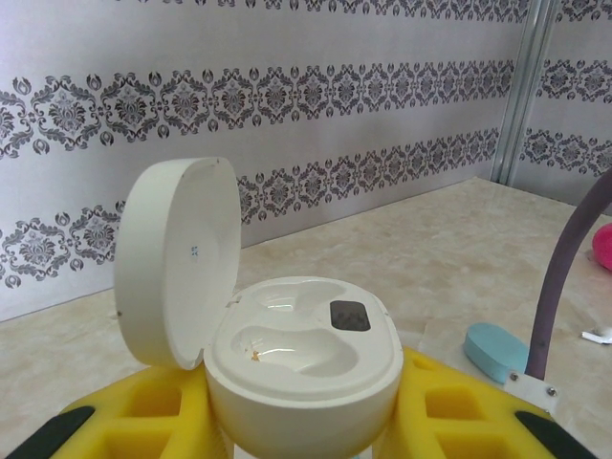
1. How far is the open white charging case seen at x=301, y=363 from where the picture was taken?
(A) 0.072 metres (B) 0.033 metres
A
2. Need depth of the spot at pixel x=17, y=354 from the camera.
(A) 1.532 metres (B) 0.737 metres (C) 0.355 metres
C
3. Distance from the spot at pixel x=466, y=197 to the open white charging case seen at x=301, y=363?
(A) 0.390 metres (B) 0.727 metres
B
4. Relative to the camera, is the spot at pixel x=302, y=232 nearer than the spot at pixel x=60, y=284?
(A) Yes (B) No
B
5. Let me know the depth of the spot at pixel x=466, y=197.
(A) 0.719 metres (B) 1.220 metres
A
6. Which one's further back, the spot at pixel x=498, y=155 or the spot at pixel x=401, y=28?
(A) the spot at pixel x=498, y=155 (B) the spot at pixel x=401, y=28
A
